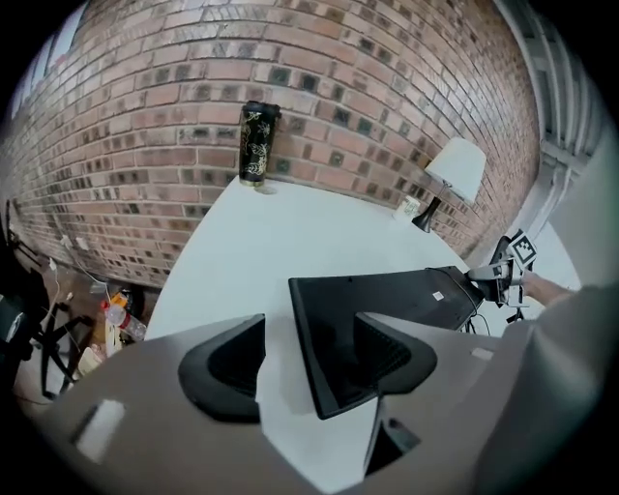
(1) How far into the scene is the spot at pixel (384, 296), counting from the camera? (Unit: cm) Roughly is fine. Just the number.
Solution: 13
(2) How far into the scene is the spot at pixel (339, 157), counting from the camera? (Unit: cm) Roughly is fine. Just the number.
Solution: 40
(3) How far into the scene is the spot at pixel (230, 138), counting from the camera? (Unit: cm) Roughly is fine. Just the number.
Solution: 31
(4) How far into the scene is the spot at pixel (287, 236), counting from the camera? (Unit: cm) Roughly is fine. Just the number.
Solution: 23
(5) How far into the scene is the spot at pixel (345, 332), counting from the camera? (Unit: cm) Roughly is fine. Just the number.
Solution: 12
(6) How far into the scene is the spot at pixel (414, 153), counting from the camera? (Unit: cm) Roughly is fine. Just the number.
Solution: 41
